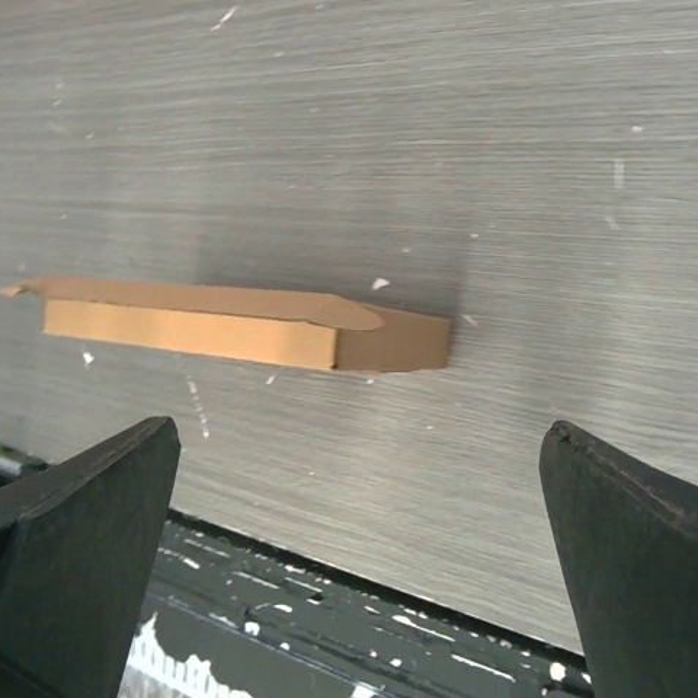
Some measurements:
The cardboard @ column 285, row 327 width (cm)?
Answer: Close to 3.3 centimeters.
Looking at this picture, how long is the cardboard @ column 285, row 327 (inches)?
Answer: Roughly 9.1 inches at its longest.
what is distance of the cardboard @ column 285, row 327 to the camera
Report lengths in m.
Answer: Around 0.278 meters.
